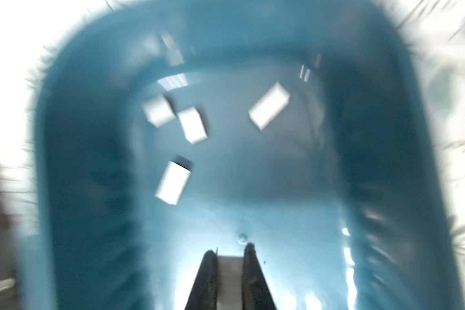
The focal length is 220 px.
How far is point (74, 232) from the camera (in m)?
0.107
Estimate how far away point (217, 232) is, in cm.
14.5
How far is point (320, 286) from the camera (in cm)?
14.1
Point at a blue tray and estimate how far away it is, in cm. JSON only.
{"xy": [323, 187], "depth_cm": 14.2}
